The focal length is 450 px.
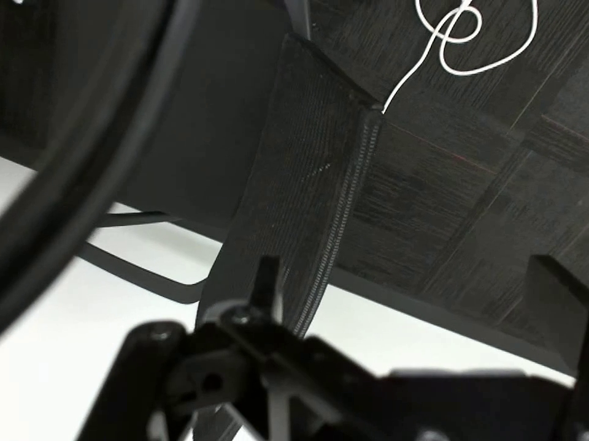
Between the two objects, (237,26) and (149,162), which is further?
(149,162)

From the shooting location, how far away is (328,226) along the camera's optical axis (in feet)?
1.159

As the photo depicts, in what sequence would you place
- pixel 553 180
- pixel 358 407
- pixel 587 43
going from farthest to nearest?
pixel 553 180
pixel 587 43
pixel 358 407

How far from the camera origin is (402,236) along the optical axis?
4.894 ft

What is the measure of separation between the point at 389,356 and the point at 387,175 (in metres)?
0.561

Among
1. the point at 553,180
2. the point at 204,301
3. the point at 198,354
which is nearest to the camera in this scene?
the point at 198,354

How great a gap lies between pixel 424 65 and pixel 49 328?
1104 millimetres

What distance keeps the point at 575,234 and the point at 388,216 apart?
0.612 meters

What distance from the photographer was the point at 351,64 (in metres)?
1.205

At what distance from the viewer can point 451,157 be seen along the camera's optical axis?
1322 mm

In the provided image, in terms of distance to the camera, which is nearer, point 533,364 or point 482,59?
point 482,59

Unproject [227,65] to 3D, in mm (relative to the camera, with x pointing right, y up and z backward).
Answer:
(-113, 262, -768)

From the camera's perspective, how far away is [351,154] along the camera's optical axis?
31.7 cm

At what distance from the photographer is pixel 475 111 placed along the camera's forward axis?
1243 millimetres

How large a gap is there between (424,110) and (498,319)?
0.882m

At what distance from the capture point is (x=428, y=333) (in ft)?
5.083

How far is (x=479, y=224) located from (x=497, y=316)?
16.92 inches

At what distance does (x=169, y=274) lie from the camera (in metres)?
1.242

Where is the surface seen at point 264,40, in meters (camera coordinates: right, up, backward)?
(-0.048, 0.293, -0.738)

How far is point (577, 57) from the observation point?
114.5 cm

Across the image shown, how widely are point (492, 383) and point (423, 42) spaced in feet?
3.979

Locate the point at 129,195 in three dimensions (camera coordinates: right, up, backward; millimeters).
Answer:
(-330, 51, -920)
